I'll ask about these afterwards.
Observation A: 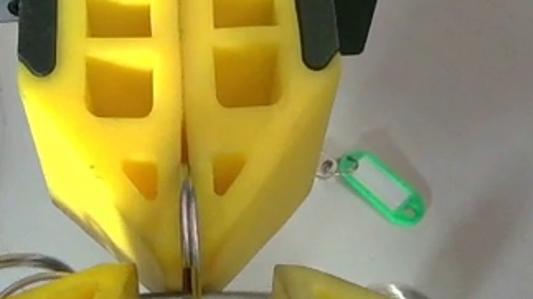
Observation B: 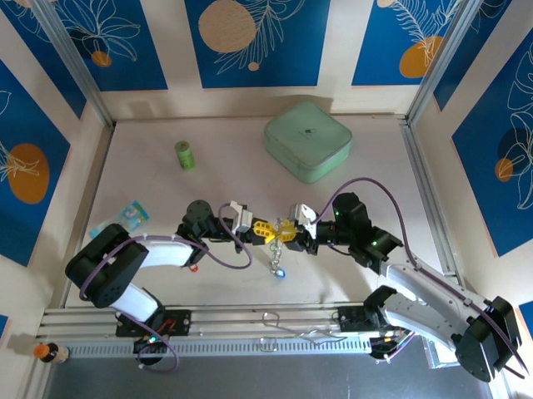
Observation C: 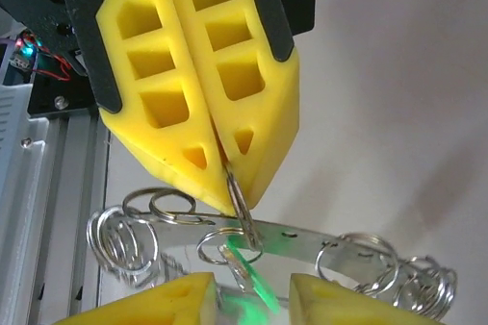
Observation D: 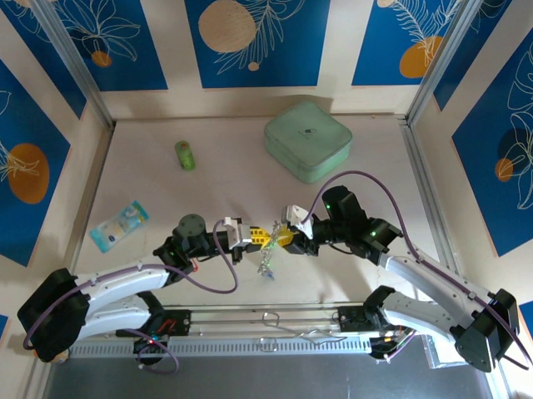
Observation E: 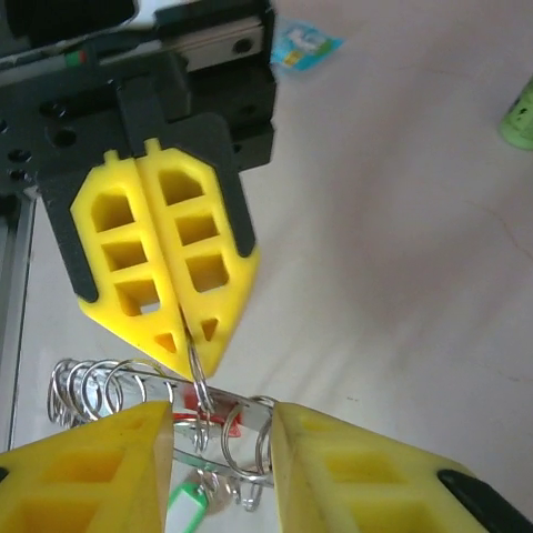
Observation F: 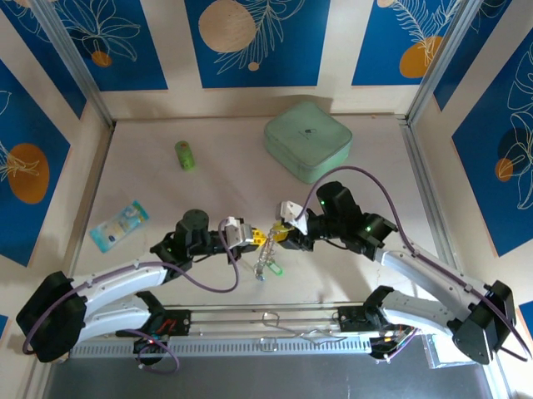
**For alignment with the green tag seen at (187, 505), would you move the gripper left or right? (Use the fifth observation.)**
Left

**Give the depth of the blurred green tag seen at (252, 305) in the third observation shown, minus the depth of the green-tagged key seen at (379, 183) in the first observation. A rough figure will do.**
-0.05 meters

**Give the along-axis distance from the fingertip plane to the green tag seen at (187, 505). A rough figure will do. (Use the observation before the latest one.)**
0.10 meters

